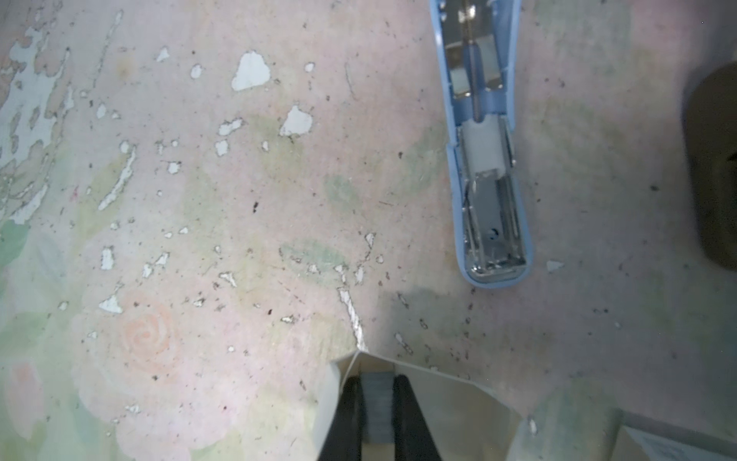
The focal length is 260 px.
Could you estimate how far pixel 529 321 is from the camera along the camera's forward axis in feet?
0.35

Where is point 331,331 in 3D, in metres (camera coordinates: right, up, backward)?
(-0.020, -0.040, -0.123)

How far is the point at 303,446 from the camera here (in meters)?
0.13

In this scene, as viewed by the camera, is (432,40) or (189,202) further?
(189,202)

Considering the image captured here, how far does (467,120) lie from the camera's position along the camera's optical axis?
0.10 metres

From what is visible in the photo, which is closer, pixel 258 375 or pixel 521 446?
pixel 521 446

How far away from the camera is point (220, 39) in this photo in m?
0.13

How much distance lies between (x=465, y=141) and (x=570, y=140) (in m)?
0.05

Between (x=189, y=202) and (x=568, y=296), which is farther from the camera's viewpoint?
(x=189, y=202)

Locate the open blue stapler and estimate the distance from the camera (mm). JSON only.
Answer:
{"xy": [488, 179], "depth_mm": 97}

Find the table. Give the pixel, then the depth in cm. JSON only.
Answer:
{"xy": [238, 199], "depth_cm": 13.1}

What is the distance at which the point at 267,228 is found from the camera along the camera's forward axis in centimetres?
12.8

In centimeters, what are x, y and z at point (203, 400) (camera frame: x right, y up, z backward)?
(-9.0, -7.8, -13.5)

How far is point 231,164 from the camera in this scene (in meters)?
0.13

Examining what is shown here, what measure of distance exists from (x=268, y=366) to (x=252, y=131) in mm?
110

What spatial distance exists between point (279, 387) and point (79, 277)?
0.14 meters

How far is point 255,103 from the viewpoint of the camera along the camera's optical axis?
0.13 m

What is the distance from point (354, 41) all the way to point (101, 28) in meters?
0.15

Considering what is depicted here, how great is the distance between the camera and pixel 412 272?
0.381 feet
